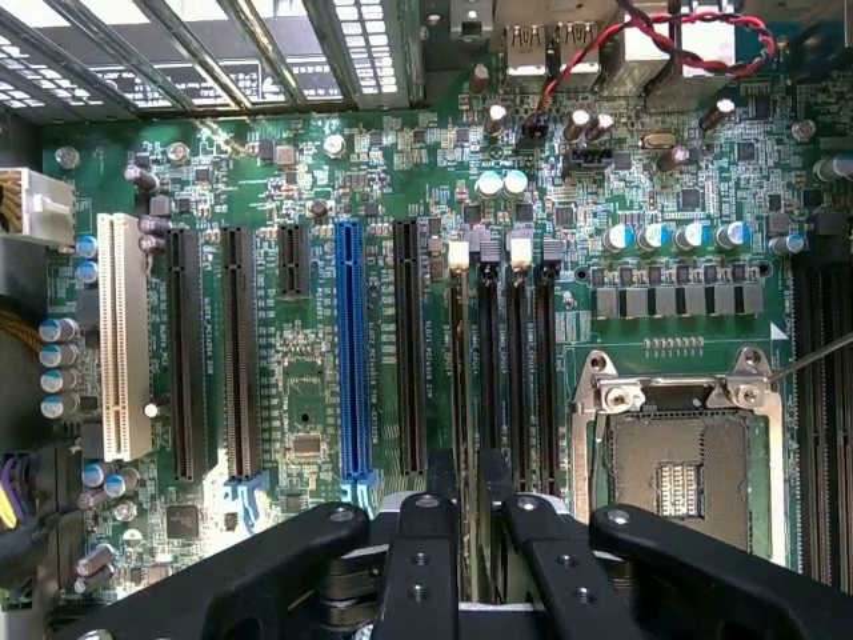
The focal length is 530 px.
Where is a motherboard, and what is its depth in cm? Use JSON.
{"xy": [312, 303], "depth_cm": 19.5}
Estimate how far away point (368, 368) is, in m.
0.193
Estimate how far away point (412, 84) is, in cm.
17.8
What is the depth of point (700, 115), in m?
0.191
